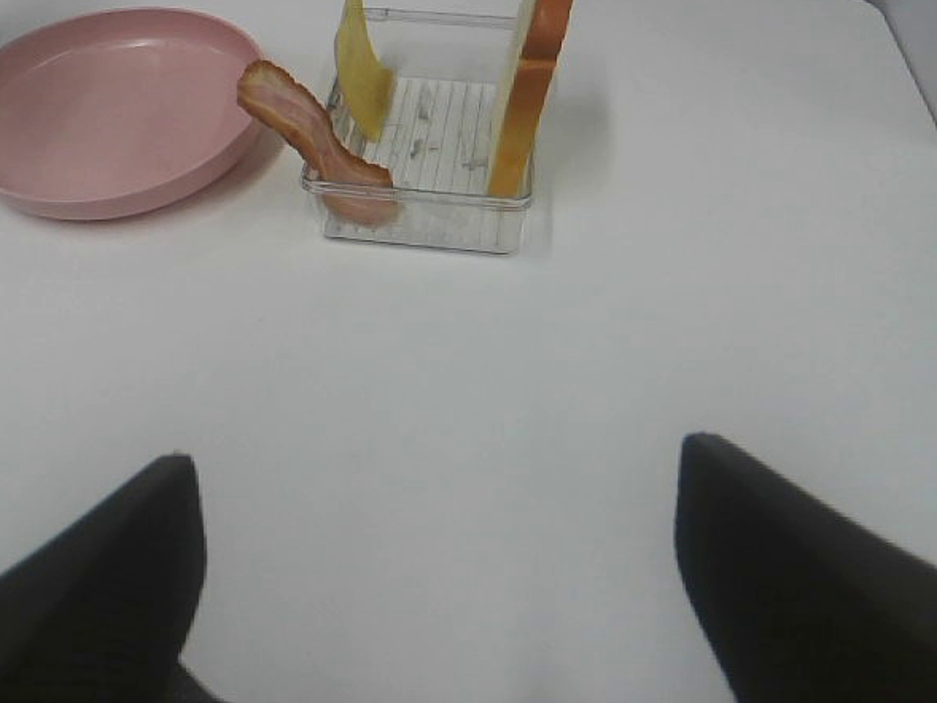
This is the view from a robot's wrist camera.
Across and up/down, how far is the slice seen at <543, 19> from where the TCP is pointing?

right 0.07 m and up 0.06 m

Before grasping the bacon seen at <271, 94>, should you move the gripper right? True or false?

false

i need the depth for the bacon seen at <271, 94>

0.45 m

up/down in my cam frame to face the bacon seen at <271, 94>

up

